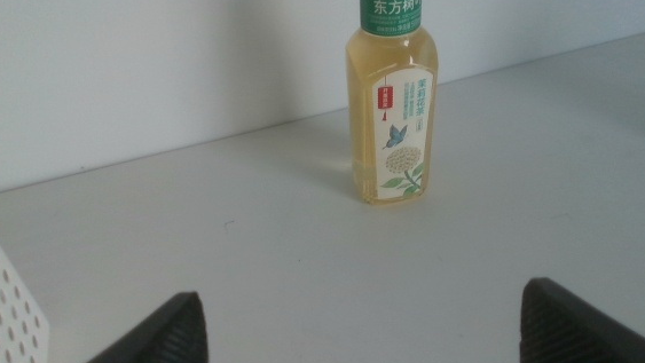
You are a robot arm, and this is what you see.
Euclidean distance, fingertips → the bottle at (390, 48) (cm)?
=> 24.4 cm
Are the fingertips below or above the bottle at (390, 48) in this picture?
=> below
